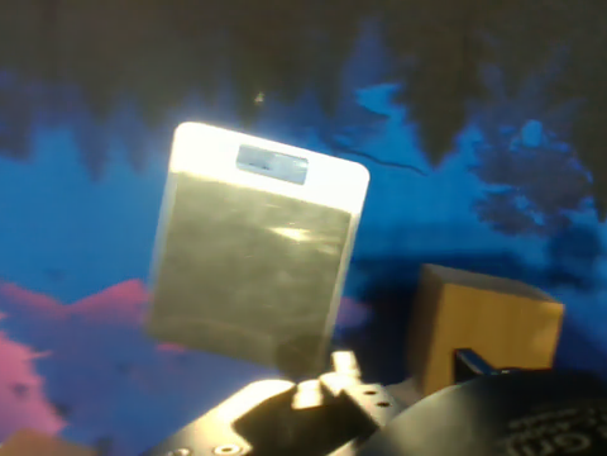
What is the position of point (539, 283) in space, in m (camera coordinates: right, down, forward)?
(0.136, 0.032, 0.330)

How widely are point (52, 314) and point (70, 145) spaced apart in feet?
0.328

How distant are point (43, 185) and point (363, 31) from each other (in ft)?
0.658

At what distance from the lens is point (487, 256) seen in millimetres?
328

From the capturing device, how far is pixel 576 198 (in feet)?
1.062

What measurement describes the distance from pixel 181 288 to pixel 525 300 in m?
0.183

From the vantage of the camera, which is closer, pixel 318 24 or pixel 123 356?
pixel 318 24

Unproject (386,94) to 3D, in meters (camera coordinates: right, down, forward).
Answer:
(0.046, -0.074, 0.319)

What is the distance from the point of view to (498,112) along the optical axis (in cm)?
31.9

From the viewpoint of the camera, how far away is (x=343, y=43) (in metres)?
0.316

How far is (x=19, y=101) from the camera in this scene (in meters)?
0.324

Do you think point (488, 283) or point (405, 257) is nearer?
point (488, 283)

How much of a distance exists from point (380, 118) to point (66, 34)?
0.589ft

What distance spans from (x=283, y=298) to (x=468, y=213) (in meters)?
0.116

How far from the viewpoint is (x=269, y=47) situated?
1.040ft

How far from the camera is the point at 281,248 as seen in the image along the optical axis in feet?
1.053

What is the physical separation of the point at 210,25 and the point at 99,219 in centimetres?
12.6

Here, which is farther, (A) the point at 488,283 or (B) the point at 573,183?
(B) the point at 573,183

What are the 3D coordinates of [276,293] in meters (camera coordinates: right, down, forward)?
(-0.015, 0.037, 0.324)

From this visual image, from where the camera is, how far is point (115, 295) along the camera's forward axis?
1.105 feet

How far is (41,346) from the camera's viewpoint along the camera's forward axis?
0.342 metres
